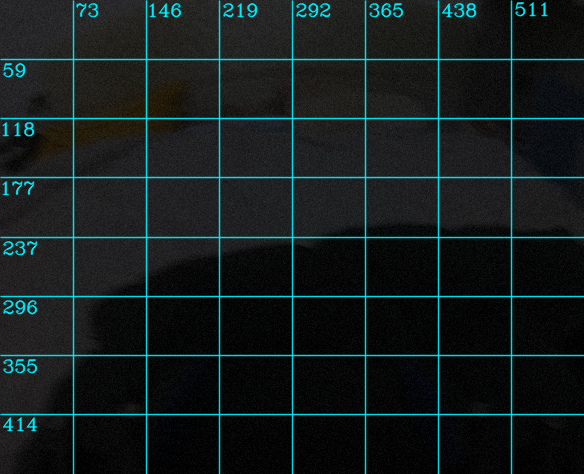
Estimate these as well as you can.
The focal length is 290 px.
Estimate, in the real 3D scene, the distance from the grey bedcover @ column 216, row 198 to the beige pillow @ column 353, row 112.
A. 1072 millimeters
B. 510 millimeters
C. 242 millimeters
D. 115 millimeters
B. 510 millimeters
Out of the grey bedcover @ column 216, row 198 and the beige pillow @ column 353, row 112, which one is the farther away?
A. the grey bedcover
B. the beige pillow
B. the beige pillow
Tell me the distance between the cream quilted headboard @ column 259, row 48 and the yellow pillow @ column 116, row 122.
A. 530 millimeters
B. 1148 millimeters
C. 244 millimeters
A. 530 millimeters
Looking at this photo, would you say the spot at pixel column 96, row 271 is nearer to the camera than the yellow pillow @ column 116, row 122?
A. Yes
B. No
A. Yes
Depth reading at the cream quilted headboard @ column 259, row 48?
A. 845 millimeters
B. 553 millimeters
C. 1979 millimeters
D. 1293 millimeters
A. 845 millimeters
